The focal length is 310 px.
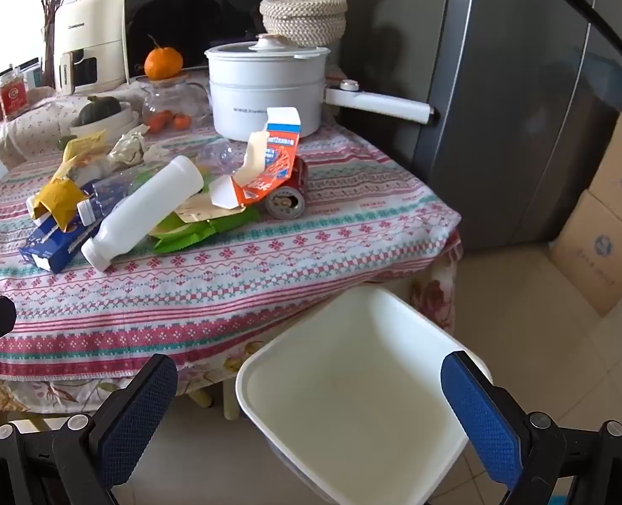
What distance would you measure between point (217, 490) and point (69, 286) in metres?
0.39

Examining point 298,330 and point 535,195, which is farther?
point 535,195

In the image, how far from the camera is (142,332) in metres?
0.27

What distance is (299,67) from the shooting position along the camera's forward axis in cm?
46.1

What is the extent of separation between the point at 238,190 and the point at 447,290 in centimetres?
34.0

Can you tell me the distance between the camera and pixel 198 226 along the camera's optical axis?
34.3 centimetres

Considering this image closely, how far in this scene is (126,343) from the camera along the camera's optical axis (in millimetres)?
260

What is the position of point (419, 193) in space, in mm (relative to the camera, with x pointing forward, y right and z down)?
(455, 165, -90)

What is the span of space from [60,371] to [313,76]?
1.867ft

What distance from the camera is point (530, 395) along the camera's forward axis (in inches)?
21.20

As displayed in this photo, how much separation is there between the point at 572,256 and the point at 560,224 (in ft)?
0.50

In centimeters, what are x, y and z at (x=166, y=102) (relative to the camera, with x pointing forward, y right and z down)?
(55.7, -30.4, -31.8)

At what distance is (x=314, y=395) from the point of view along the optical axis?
0.39 meters

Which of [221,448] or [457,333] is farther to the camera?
[457,333]

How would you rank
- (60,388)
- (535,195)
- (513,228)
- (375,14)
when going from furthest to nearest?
(513,228) > (535,195) > (375,14) > (60,388)

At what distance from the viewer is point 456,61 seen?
43.9 cm

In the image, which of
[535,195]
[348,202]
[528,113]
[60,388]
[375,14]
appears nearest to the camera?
[60,388]

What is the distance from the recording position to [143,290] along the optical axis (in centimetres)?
29.3

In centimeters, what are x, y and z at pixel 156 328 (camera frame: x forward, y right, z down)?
(26.8, -14.8, 7.2)

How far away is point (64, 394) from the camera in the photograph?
0.23 metres

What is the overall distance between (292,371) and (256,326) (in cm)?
10.4

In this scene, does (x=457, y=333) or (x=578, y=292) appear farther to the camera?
(x=578, y=292)

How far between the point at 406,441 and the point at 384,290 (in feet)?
0.65
